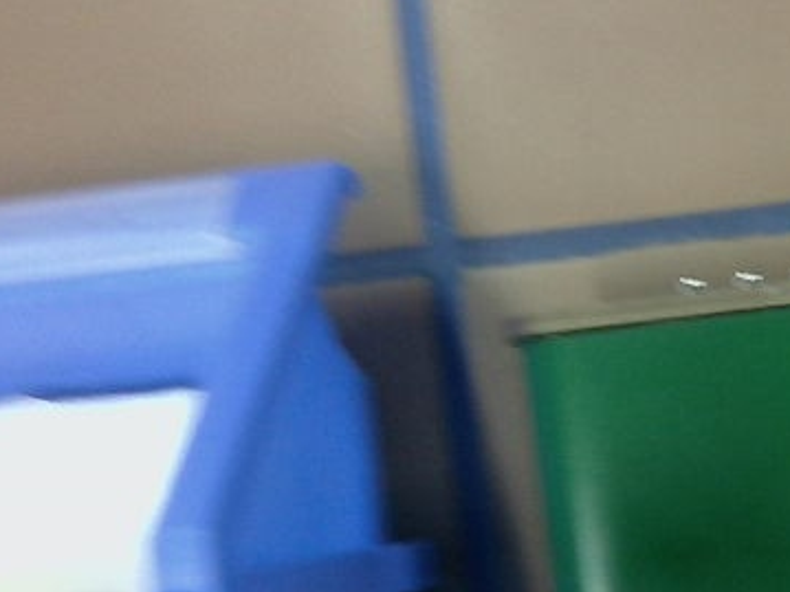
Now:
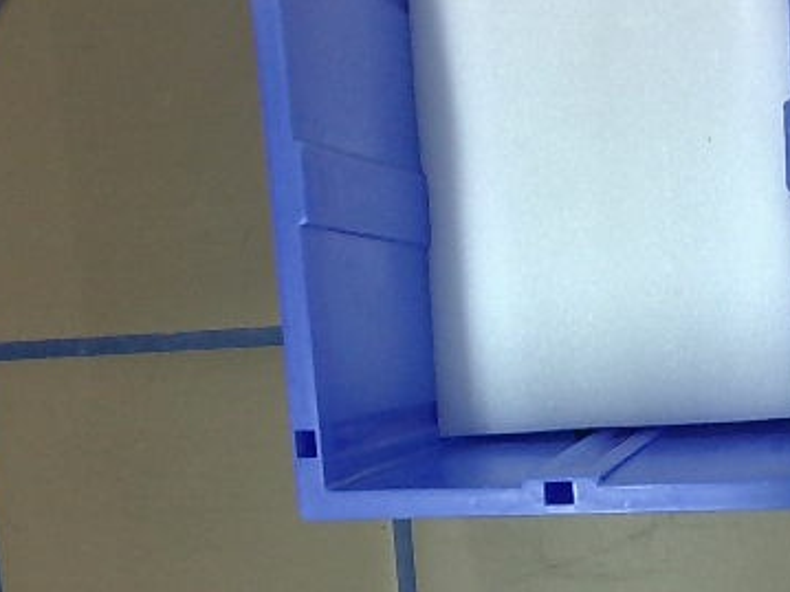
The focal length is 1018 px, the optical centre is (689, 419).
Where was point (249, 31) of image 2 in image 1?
out of view
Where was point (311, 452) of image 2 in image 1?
out of view
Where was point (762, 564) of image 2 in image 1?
out of view
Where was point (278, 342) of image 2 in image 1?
out of view
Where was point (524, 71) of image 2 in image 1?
out of view
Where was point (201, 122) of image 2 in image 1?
out of view
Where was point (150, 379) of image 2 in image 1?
out of view
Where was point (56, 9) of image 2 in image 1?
out of view
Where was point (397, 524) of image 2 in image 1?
out of view
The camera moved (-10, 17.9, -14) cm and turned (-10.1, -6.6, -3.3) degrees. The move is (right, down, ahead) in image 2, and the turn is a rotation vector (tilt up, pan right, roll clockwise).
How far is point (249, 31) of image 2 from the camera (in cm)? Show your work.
Same point in image 1: out of view, so can't triangulate
Estimated depth ≈ 50.4 cm
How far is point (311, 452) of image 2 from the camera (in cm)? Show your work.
Same point in image 1: out of view, so can't triangulate
Estimated depth ≈ 37.5 cm
